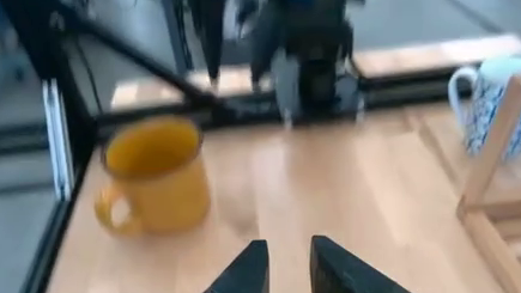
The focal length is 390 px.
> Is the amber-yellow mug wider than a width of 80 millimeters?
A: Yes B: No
A
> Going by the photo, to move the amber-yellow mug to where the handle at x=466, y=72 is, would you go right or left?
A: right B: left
A
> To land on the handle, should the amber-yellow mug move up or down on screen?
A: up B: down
A
